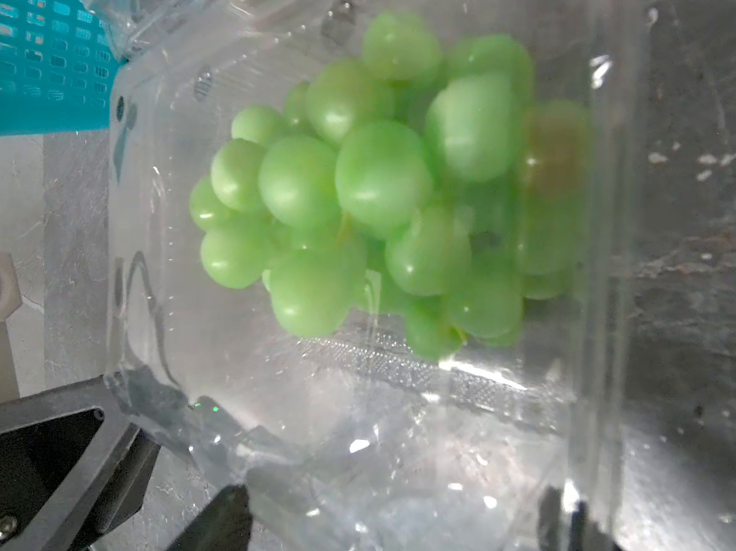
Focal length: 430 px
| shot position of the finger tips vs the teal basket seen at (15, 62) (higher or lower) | lower |
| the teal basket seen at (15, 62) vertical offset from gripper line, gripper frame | up: 7cm |
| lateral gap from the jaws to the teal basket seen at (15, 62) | left: 25cm |
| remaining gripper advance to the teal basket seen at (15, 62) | 23cm |
